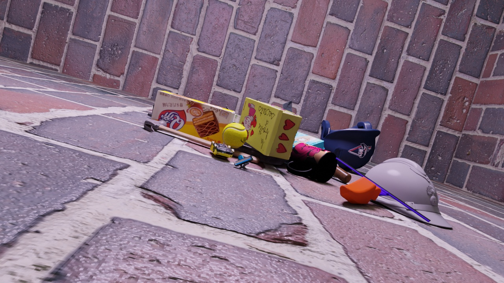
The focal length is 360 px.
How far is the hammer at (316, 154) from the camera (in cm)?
113.9
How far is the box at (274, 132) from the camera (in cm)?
96.9
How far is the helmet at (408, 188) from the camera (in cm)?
88.4
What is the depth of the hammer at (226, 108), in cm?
143.9
